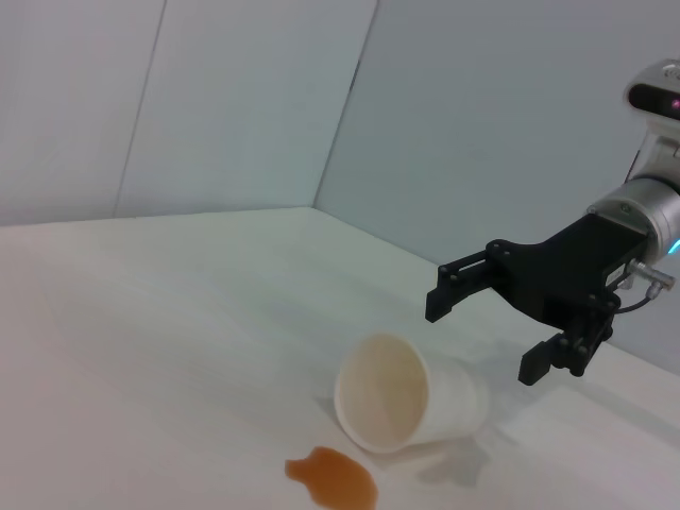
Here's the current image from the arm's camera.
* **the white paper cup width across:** 6 centimeters
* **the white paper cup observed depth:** 40 centimeters
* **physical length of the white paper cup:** 10 centimeters
